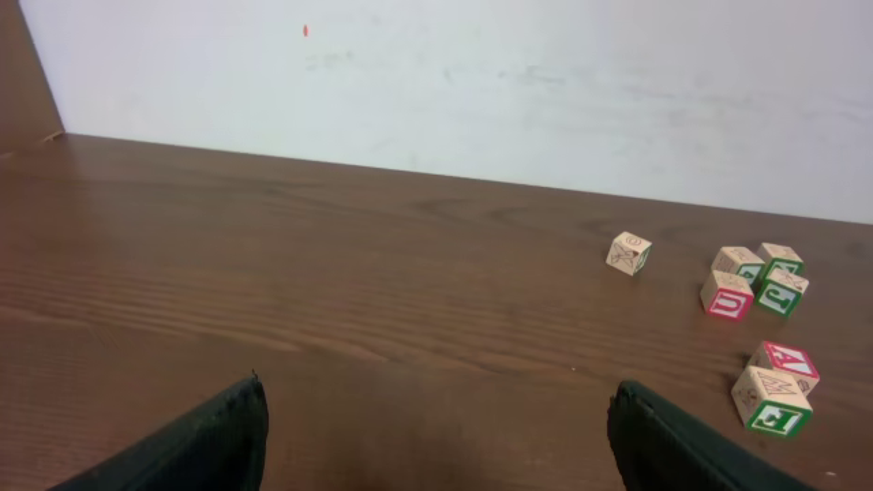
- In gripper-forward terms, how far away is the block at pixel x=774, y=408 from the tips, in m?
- Along the gripper's pointing direction, the block at pixel x=774, y=408 lies ahead of the fingertips by 0.140 m.
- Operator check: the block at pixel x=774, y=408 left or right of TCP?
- For alignment with the block at pixel x=774, y=408, the direction of travel is right.
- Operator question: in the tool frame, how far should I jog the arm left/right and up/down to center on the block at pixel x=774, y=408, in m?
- The alignment correction needed for the block at pixel x=774, y=408 in the gripper's frame is 0.218 m to the right and 0.149 m down.
